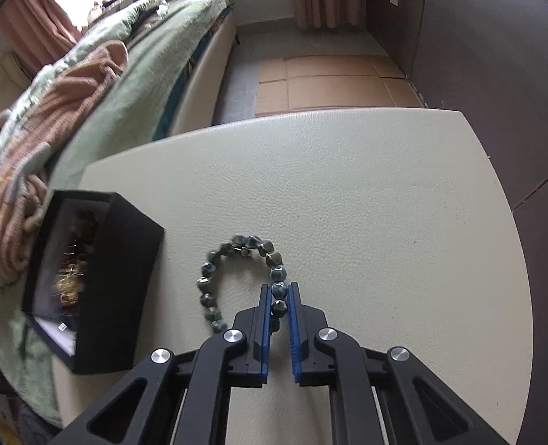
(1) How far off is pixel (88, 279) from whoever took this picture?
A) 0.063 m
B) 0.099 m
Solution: B
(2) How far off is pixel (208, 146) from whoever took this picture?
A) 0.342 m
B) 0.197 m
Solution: B
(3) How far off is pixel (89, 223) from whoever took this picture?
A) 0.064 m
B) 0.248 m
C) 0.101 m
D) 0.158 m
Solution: D
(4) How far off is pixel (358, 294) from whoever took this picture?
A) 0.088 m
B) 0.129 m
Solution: B
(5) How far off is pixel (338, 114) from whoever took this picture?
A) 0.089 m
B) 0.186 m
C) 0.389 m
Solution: B
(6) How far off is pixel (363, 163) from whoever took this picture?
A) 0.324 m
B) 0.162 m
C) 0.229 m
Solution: B
